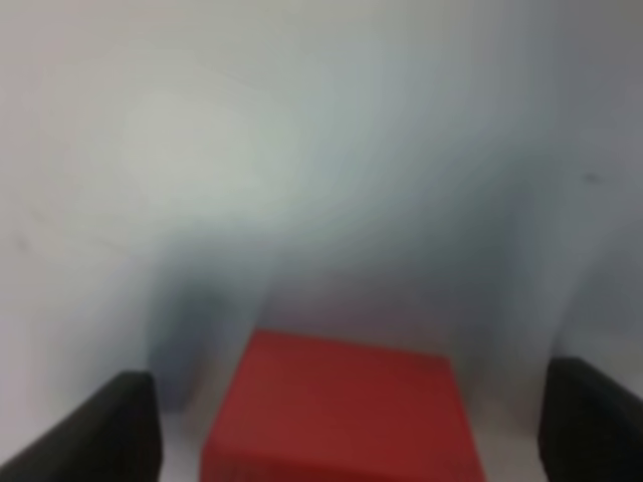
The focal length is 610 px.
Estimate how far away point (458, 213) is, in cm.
11.7
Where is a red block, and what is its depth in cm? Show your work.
Location: (317, 409)
Endpoints: (223, 406), (461, 406)
Size in the image = 461 - 223 = 238 px
Real size ~ 4.0 cm
Depth = focal length * real size / size in the image = 610 * 4.0 / 238 = 10.3 cm
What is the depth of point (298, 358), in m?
0.11
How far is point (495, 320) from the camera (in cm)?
12.1
